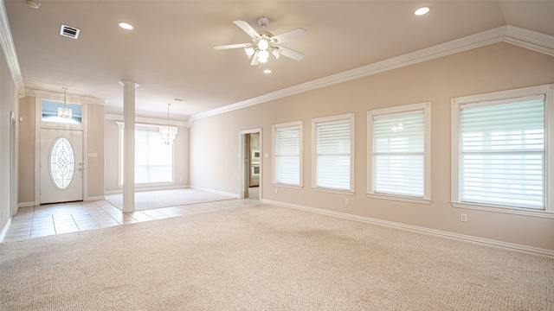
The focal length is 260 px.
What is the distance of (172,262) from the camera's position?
306cm

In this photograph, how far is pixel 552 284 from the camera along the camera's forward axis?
2.53 metres

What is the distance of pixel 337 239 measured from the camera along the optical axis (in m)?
3.89

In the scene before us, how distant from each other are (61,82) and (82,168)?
2522mm

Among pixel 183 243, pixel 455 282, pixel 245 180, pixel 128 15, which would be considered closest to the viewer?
pixel 455 282

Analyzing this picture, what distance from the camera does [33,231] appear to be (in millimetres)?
4312

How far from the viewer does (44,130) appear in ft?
22.0

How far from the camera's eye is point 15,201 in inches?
217

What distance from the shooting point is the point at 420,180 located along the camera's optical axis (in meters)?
4.23

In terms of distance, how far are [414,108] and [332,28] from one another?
1962 mm

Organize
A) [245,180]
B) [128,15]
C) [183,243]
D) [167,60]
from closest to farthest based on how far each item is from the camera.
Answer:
[128,15] → [183,243] → [167,60] → [245,180]

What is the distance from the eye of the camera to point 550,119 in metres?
3.16

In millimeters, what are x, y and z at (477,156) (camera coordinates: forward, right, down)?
(3713, 2890, 19)

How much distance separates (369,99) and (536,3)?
2.44 m

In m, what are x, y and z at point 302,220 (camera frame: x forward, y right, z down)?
(5.04, 0.50, 1.28)

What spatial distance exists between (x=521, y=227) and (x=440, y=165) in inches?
47.4

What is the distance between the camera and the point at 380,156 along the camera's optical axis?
4742 millimetres

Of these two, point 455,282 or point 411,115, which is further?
point 411,115

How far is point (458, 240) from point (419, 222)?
561 mm

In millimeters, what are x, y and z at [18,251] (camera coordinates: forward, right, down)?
(3348, -3360, 1255)

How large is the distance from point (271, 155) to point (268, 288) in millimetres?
4616

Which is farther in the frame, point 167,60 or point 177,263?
point 167,60

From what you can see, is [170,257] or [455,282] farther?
[170,257]
